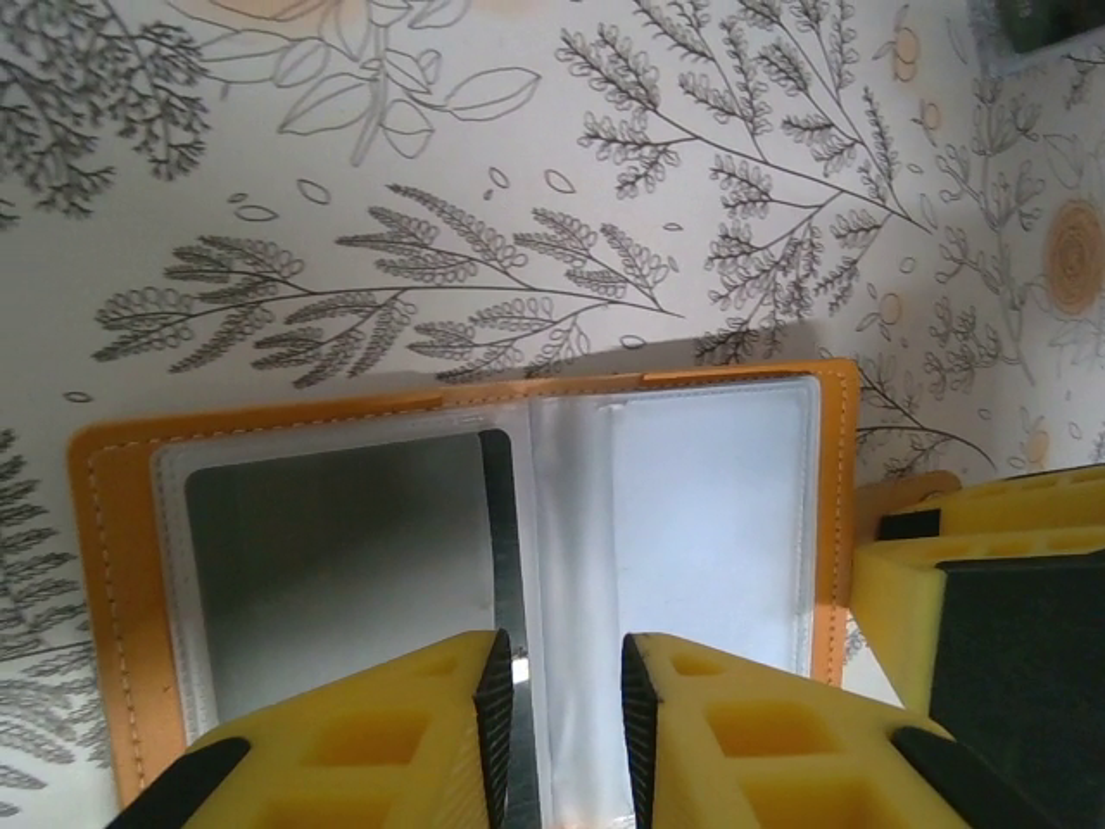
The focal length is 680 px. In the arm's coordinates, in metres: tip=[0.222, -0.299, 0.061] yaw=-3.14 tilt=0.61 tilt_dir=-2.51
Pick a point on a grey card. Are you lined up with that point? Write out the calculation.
Grey card: pixel (328, 553)
Going straight down, the gripper lands at: (469, 580)
Error right in the picture ≈ -0.025 m
Error up in the picture ≈ 0.009 m
Picture right, in the arm's axes = (cos(yaw), sin(yaw)) = (cos(-3.14), sin(-3.14)) = (-1.000, -0.002)
Picture up, in the arm's axes = (-sin(yaw), cos(yaw)) = (0.002, -1.000)
Move = error right × picture right + error up × picture up = -0.025 × (-1.000, -0.002) + 0.009 × (0.002, -1.000) = (0.025, -0.009) m
Target = tip + move = (0.222, -0.299) + (0.025, -0.009) = (0.247, -0.308) m
Length of the move = √(0.025² + (-0.009)²) = 0.027 m
Lined up (within 0.02 m)? 0.027 ≥ 0.02, so no
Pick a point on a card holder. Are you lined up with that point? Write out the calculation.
Card holder: pixel (113, 553)
Going straight down, the gripper lands at: (469, 580)
Error right in the picture ≈ -0.057 m
Error up in the picture ≈ 0.013 m
Picture right, in the arm's axes = (cos(yaw), sin(yaw)) = (cos(-3.14), sin(-3.14)) = (-1.000, -0.002)
Picture up, in the arm's axes = (-sin(yaw), cos(yaw)) = (0.002, -1.000)
Move = error right × picture right + error up × picture up = -0.057 × (-1.000, -0.002) + 0.013 × (0.002, -1.000) = (0.057, -0.013) m
Target = tip + move = (0.222, -0.299) + (0.057, -0.013) = (0.279, -0.312) m
Length of the move = √(0.057² + (-0.013)²) = 0.058 m
Lined up (within 0.02 m)? 0.058 ≥ 0.02, so no
